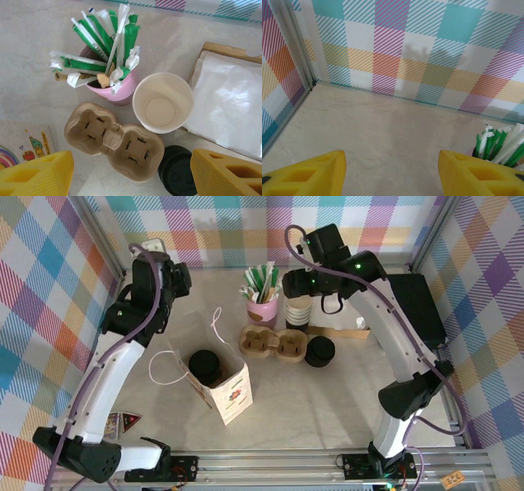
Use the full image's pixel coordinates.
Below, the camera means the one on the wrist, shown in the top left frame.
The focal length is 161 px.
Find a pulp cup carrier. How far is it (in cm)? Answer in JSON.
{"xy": [90, 126], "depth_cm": 39.1}
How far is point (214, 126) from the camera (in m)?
0.334
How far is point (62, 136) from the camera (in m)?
0.428
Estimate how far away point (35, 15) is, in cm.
53.7
